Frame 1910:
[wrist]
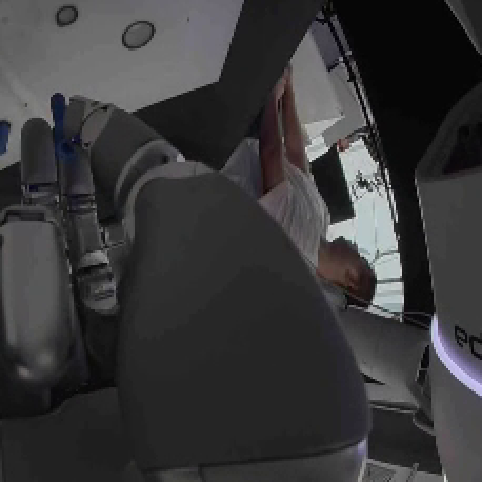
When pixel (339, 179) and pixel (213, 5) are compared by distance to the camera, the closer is pixel (213, 5).
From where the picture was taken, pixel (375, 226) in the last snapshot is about 374 centimeters away.
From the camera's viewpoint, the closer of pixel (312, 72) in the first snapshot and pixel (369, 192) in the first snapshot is pixel (312, 72) in the first snapshot.
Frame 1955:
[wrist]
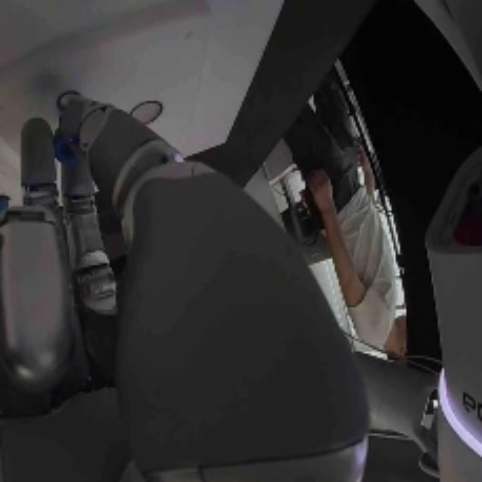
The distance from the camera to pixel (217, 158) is 32 centimeters.
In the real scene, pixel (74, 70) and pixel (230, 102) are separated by 13 centimeters, point to point.
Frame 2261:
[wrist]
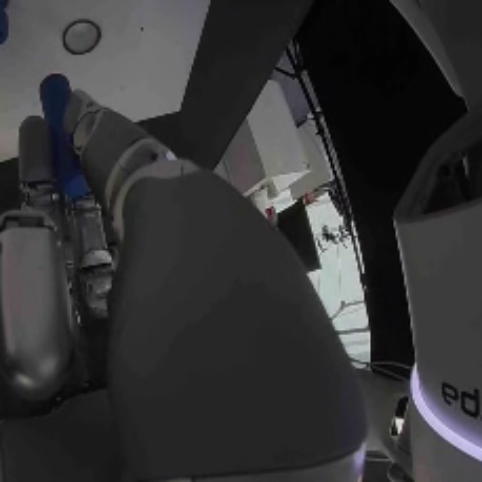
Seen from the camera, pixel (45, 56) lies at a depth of 12 centimeters.
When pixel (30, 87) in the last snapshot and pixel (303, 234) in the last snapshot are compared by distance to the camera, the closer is pixel (30, 87) in the last snapshot.
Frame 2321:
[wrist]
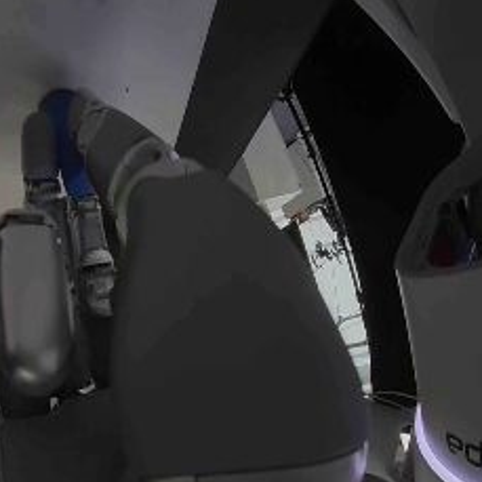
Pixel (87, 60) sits 10 centimeters from the camera.
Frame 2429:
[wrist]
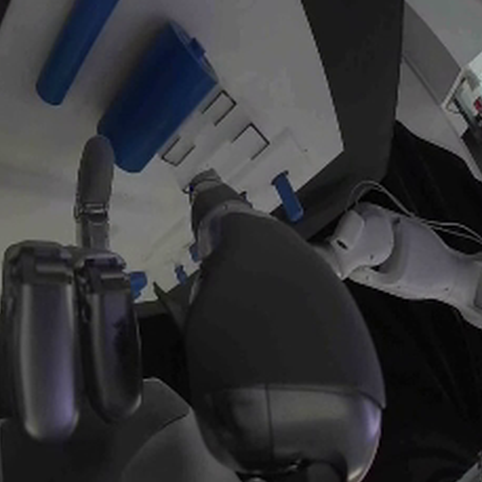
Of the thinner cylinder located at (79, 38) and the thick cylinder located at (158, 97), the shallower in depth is the thinner cylinder.
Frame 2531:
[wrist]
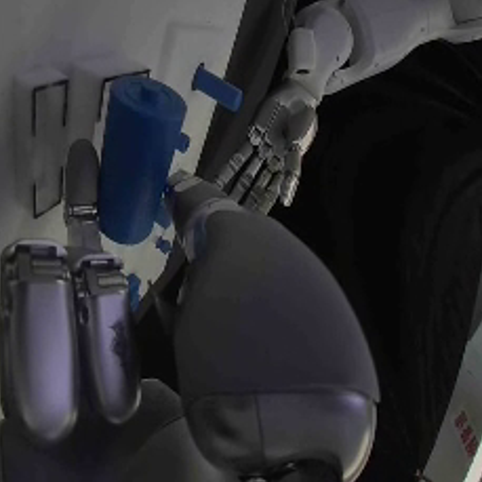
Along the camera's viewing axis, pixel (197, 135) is 31 centimeters out.
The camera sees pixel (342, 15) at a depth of 40 centimeters.
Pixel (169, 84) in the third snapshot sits 21 centimeters from the camera.
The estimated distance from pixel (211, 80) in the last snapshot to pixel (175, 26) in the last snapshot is 6 centimeters.
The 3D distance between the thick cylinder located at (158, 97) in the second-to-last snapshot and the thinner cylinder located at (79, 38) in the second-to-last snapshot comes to 4 centimeters.
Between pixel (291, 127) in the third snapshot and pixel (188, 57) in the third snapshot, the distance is 189 centimeters.
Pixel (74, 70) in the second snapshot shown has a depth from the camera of 10 centimeters.
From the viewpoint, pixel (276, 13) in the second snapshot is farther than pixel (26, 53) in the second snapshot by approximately 7 centimeters.
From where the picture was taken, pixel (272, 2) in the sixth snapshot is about 40 centimeters away.
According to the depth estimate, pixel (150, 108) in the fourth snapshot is 16 centimeters from the camera.
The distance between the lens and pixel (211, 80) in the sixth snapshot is 22 centimeters.
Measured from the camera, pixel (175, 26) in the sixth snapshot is 17 centimeters away.
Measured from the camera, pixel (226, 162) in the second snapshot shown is 35 centimeters away.
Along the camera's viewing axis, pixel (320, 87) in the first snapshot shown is 174 centimeters out.
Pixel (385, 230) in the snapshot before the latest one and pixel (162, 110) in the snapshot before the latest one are 50 centimeters apart.
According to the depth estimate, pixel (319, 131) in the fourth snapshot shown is 122 centimeters from the camera.
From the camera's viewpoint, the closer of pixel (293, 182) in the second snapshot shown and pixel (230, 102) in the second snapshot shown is pixel (230, 102) in the second snapshot shown.
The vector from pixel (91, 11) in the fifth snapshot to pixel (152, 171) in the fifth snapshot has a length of 13 centimeters.
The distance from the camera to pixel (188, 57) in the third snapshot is 19 centimeters.
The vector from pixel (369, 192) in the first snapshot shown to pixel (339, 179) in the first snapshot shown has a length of 227 centimeters.
